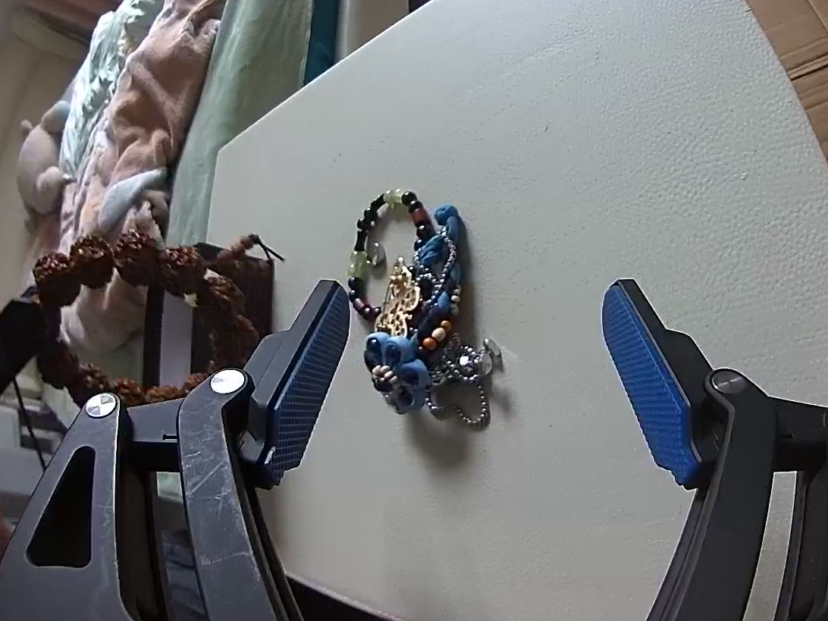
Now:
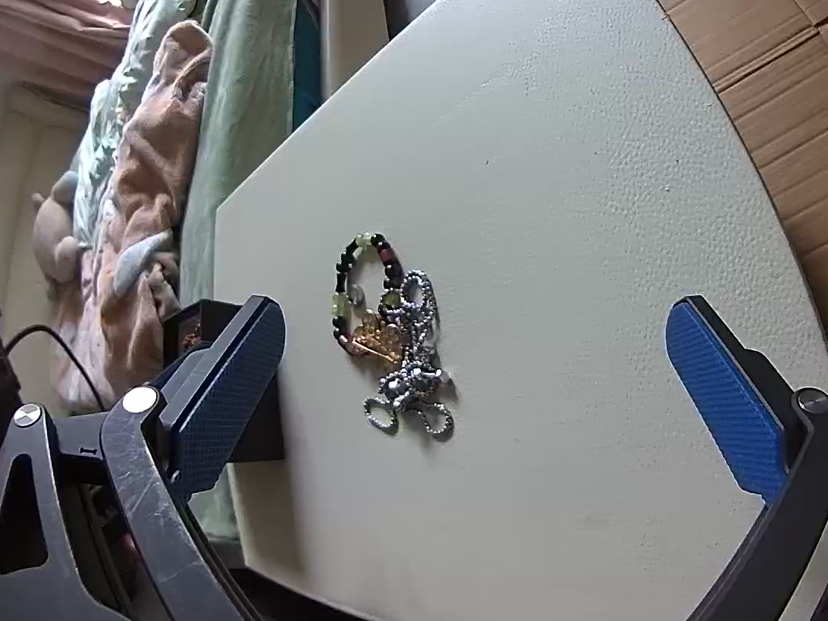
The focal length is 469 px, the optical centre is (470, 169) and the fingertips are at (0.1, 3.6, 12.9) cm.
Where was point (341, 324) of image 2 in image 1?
[358, 286]
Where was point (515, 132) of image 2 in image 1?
[576, 102]
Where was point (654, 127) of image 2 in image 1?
[733, 114]
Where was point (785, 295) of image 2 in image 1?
out of view
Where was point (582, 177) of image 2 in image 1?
[651, 156]
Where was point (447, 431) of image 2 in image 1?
[471, 415]
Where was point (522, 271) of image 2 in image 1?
[575, 246]
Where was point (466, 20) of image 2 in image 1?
out of view
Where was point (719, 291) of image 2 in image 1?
[787, 285]
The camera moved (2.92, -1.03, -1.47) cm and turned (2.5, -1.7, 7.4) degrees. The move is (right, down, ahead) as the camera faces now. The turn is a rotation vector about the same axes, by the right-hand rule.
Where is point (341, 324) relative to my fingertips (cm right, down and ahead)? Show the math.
Match in image 1: (358, 286)
Lens distortion: too large to triangulate
Depth by eye ≈ 25.4 cm
Right of the camera ≈ -7.5 cm
Down from the camera ≈ 9.0 cm
From the fingertips = (right, down, depth) - fingertips = (-7.5, 9.0, 25.4) - (0.1, 3.6, 12.9) = (-7.6, 5.4, 12.5) cm
Between the fingers? no
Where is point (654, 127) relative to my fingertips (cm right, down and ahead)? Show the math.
Match in image 1: (733, 114)
Lens distortion: too large to triangulate
Depth by eye ≈ 16.4 cm
Right of the camera ≈ 6.8 cm
Down from the camera ≈ -1.6 cm
From the fingertips = (right, down, depth) - fingertips = (6.8, -1.6, 16.4) - (0.1, 3.6, 12.9) = (6.7, -5.2, 3.5) cm
Between the fingers? no
